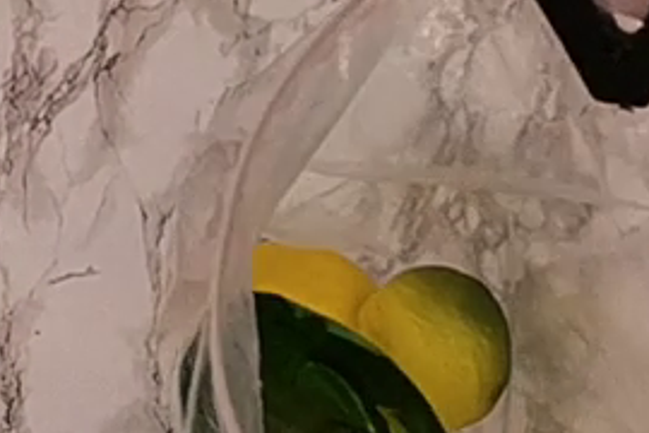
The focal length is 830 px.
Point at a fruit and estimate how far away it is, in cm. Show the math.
Pixel: (433, 318)
Edge pixels: (395, 279), (501, 394)
Size in the image = √((501 − 395)² + (394 − 279)²) = 156 px
Real size ≈ 6.9 cm
Distance = focal length × real size ÷ size in the image = 830 × 6.9 ÷ 156 = 36.7 cm
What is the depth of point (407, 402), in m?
0.228
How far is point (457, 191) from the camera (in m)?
0.513
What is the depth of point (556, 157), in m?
0.555
